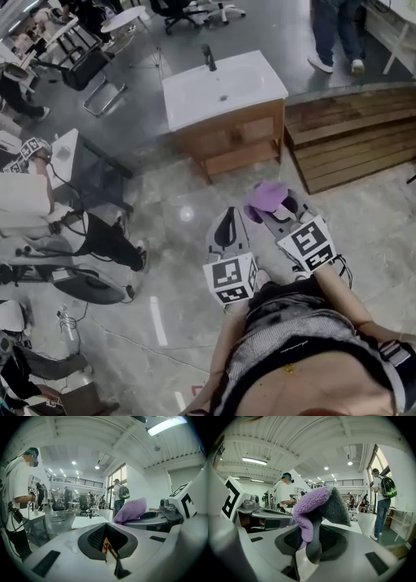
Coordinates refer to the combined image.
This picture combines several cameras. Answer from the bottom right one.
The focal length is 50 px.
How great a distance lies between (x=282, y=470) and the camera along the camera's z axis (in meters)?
2.442

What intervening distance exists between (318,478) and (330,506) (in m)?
6.843

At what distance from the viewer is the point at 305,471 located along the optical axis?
17.668 ft

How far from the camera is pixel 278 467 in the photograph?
208.2 cm

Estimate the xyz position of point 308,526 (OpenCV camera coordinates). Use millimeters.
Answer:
(-6, 38, 64)

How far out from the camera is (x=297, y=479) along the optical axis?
161.10 inches

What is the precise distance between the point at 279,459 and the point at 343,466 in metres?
5.571

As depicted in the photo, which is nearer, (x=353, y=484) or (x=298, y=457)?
(x=298, y=457)

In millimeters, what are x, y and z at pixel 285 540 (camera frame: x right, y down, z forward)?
(-31, 48, 43)

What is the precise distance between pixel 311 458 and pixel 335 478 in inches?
141.72

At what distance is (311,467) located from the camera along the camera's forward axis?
197.36 inches

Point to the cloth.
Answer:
(312, 510)

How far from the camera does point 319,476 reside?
5987 mm

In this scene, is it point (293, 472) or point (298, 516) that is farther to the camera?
point (293, 472)

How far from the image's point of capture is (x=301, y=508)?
0.060m

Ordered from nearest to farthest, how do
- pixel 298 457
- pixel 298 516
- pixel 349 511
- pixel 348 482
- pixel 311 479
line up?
pixel 298 516 → pixel 298 457 → pixel 349 511 → pixel 348 482 → pixel 311 479

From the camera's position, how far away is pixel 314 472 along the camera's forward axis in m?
5.647

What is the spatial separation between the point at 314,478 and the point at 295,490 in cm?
360.8
